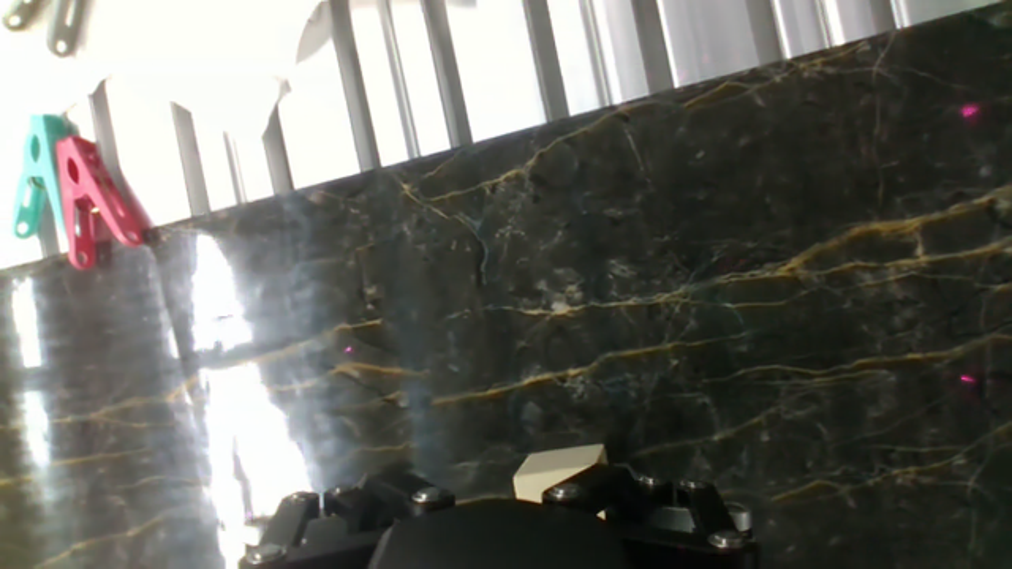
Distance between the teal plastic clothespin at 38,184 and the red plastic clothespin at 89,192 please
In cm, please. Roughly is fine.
3 centimeters
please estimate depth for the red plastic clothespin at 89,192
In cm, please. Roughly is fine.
31 centimeters
